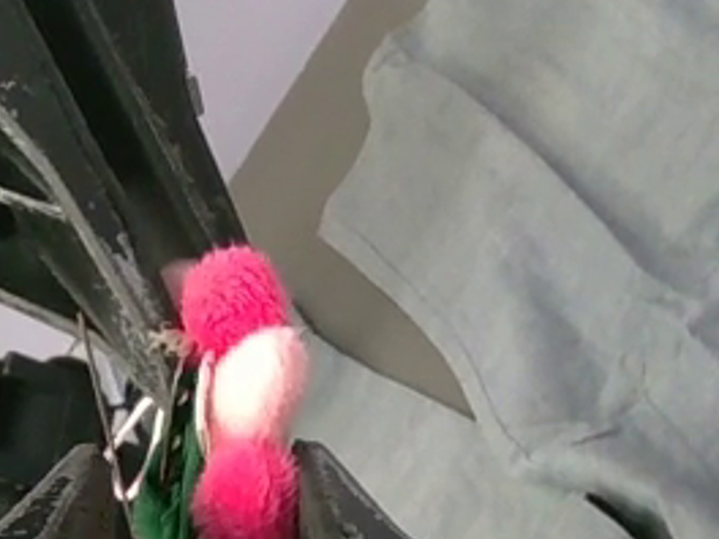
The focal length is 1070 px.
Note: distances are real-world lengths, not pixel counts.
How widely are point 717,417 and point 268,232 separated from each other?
15.06 inches

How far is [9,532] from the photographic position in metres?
0.103

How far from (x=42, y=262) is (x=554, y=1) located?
1.387 ft

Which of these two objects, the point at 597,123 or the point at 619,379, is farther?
the point at 597,123

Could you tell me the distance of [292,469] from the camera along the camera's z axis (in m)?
0.130

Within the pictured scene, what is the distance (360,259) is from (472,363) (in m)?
0.139

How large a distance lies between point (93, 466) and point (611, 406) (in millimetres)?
318

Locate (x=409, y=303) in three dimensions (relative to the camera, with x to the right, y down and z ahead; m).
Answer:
(0.024, 0.018, 0.546)

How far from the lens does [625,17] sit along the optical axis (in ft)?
1.663

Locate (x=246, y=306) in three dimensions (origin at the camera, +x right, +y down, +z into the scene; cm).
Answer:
(-1.5, 0.5, 13.9)

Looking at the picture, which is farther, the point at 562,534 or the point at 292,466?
the point at 562,534

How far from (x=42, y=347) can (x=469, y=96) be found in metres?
0.464

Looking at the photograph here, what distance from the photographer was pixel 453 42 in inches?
24.01

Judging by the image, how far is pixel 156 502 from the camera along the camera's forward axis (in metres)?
0.136

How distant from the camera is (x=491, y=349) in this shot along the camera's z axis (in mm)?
471

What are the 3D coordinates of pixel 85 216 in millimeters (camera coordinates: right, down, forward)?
(-40, -8, 152)

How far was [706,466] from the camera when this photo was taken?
374 mm

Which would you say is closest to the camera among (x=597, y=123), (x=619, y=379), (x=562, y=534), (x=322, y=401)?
(x=562, y=534)

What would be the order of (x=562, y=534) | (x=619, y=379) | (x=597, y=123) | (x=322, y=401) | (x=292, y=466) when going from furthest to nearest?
(x=322, y=401) > (x=597, y=123) > (x=619, y=379) > (x=562, y=534) > (x=292, y=466)

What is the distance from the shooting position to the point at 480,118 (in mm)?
550

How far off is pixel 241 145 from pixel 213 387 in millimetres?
721

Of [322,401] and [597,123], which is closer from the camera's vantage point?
[597,123]

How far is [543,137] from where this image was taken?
1.711 ft
